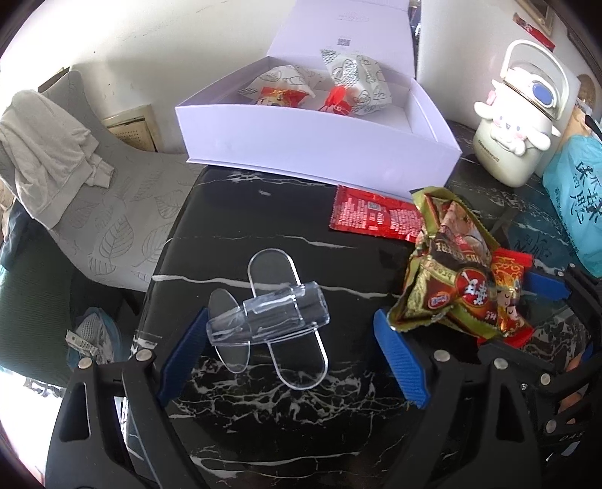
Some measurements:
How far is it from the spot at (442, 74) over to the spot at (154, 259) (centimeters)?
Approx. 64.5 cm
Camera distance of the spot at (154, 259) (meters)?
Approx. 0.448 m
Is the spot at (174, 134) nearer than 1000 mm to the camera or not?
Yes
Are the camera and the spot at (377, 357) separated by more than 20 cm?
No
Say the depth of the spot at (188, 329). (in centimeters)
Approx. 8.6 cm
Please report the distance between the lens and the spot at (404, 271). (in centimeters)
Approx. 13.6 cm
